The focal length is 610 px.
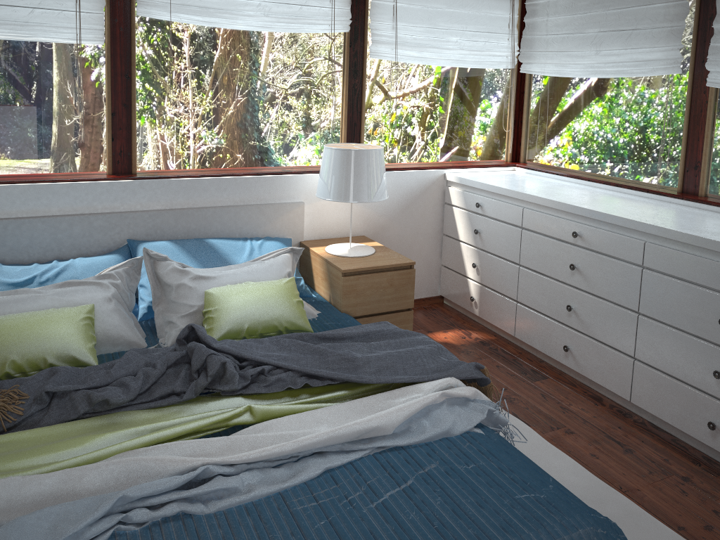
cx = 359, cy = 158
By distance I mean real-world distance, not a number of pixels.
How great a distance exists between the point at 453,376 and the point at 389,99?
6.93 feet

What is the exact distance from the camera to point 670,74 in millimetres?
3259

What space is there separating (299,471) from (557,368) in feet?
6.20

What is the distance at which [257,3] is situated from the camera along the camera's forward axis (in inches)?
136

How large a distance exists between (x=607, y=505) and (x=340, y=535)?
1099 millimetres

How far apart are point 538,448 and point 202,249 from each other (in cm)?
182

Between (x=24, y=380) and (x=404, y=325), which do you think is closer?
(x=24, y=380)

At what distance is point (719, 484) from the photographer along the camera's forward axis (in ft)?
7.51

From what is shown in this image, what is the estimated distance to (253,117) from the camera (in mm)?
3558

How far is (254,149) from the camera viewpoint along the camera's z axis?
3584 millimetres

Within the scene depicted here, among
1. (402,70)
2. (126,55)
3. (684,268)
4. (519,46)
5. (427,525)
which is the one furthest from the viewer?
(519,46)

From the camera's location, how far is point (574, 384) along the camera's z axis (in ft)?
9.95

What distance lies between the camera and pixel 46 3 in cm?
299

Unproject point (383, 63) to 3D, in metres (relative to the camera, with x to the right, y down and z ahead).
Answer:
(0.15, -0.60, 3.90)

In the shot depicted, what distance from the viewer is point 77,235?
9.99 feet

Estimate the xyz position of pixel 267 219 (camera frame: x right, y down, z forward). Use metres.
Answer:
(-0.52, 0.34, 3.48)

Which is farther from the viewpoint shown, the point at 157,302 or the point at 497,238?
the point at 497,238

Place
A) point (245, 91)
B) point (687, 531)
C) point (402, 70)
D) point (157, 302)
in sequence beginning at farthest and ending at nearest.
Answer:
point (402, 70) → point (245, 91) → point (157, 302) → point (687, 531)

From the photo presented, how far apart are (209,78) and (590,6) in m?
2.31

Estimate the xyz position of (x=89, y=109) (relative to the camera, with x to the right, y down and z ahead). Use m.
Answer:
(-1.39, -0.25, 3.16)

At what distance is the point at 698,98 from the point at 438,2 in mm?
1640

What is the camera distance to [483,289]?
3699mm

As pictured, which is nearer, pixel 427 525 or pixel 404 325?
pixel 427 525
